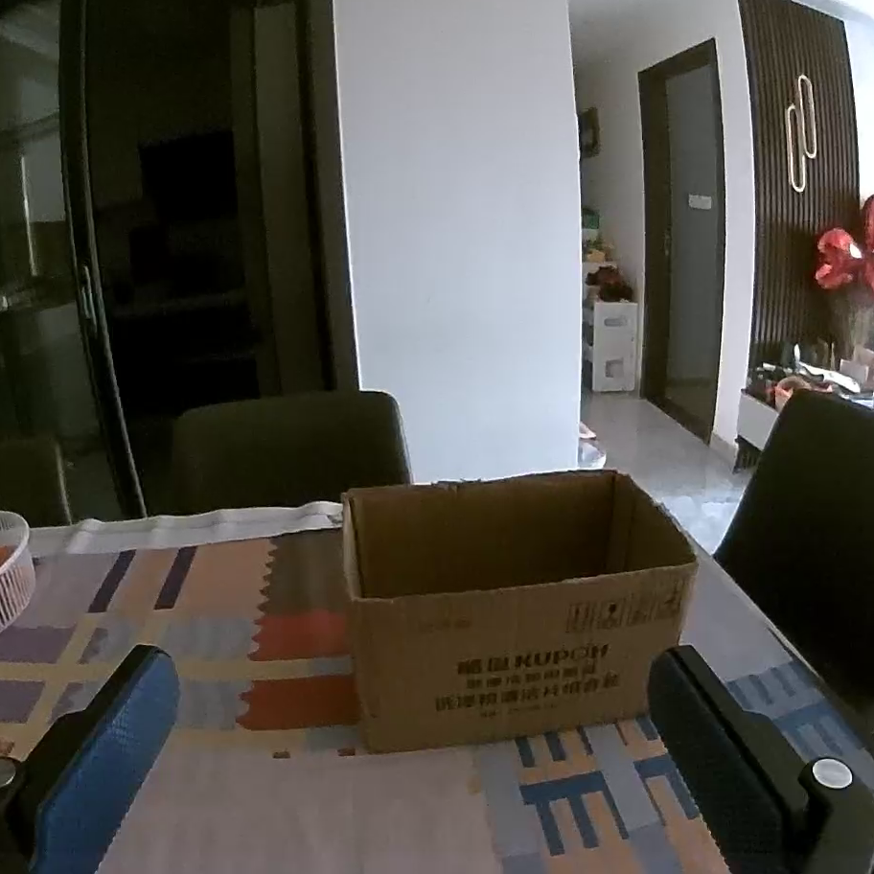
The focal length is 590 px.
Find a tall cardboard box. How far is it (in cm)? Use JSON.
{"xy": [517, 605], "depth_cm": 35.0}
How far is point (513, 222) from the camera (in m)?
1.38
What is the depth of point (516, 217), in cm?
137.5
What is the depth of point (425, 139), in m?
1.28
